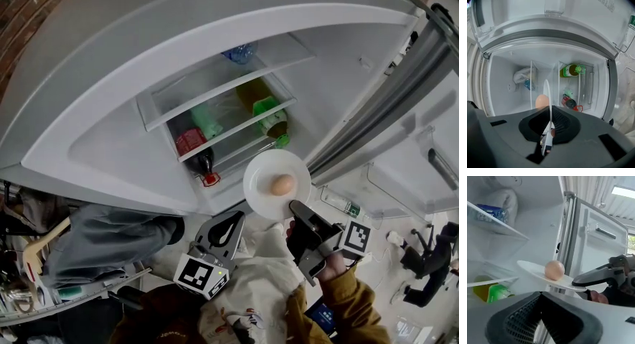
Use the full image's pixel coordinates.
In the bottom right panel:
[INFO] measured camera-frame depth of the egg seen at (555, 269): 18 cm
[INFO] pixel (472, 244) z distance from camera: 42 cm
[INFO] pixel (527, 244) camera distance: 47 cm
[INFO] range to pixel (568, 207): 43 cm
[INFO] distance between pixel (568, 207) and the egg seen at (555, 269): 38 cm
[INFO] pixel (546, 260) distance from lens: 45 cm
